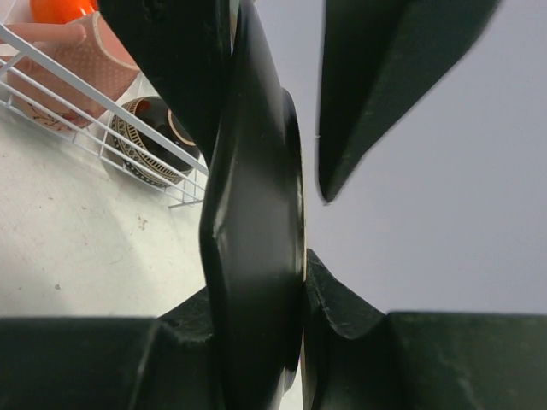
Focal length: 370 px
- Could you check which is nearer to the camera, the surface at (124, 25) or the surface at (448, 170)?
- The surface at (124, 25)
- Could you check which is nearer to the camera, the surface at (172, 148) or the surface at (448, 269)?
- The surface at (172, 148)
- Could you check which is nearer to the camera, the surface at (351, 282) or the surface at (377, 115)?
- The surface at (377, 115)
- The surface at (99, 21) is how far from the camera? Roughly is fine.
- 31 centimetres
- how far between the surface at (351, 282) and the surface at (124, 25)
Roughly is fine.
- 77 centimetres
